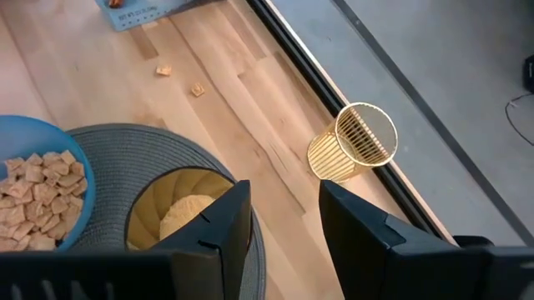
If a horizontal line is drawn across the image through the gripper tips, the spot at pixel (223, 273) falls below it.
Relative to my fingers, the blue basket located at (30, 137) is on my left.
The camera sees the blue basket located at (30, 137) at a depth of 31.2cm.
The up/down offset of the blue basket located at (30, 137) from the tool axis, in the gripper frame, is 3.9cm down.
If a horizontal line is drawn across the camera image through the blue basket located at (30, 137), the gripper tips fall below it.
